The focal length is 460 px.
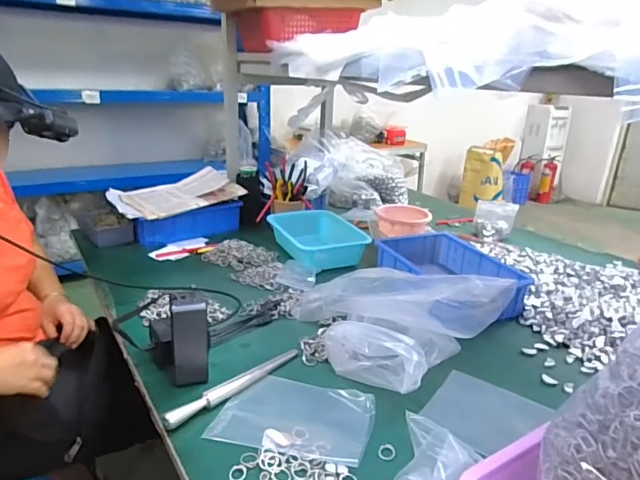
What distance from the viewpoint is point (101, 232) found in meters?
1.139

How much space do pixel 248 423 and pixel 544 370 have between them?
0.487 m

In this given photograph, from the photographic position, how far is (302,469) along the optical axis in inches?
20.93

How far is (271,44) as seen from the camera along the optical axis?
1.019 metres

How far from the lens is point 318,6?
1.074m

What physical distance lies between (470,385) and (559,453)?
302mm

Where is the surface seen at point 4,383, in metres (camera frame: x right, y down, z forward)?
(-0.467, 0.212, 0.676)

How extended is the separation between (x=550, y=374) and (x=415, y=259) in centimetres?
45.4

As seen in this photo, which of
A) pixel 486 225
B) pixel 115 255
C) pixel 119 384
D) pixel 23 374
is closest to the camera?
pixel 23 374

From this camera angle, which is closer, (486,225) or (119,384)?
(119,384)

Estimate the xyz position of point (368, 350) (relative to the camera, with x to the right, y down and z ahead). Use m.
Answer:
(0.070, 0.161, 0.663)

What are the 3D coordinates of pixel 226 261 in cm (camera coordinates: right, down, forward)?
(-22.2, 5.1, 108.2)

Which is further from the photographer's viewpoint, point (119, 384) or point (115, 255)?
point (115, 255)

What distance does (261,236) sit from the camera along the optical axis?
128.7cm

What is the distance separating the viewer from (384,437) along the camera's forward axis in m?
0.588

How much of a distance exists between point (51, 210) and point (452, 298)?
8.040 ft

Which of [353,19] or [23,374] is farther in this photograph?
[353,19]

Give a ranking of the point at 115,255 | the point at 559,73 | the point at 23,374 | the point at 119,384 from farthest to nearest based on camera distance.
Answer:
the point at 115,255
the point at 119,384
the point at 23,374
the point at 559,73

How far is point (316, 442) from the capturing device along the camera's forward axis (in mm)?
569

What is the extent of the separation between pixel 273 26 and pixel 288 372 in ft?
2.608

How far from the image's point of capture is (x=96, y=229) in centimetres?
113.4

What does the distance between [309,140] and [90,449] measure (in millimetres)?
1053

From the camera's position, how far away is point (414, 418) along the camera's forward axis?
1.830 feet
